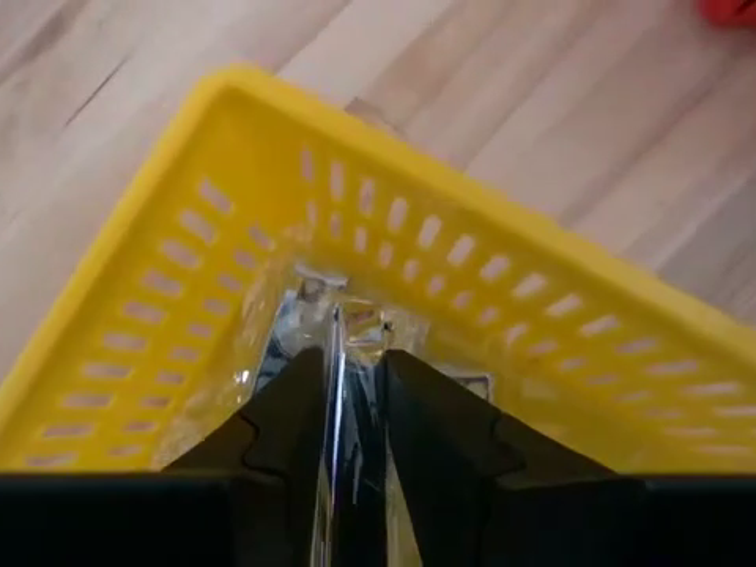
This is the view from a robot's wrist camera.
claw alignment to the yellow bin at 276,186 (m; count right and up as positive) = -0.017, 0.038
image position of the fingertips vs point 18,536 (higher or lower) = higher
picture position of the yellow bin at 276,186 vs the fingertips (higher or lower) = higher
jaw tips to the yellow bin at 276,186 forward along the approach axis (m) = 0.016
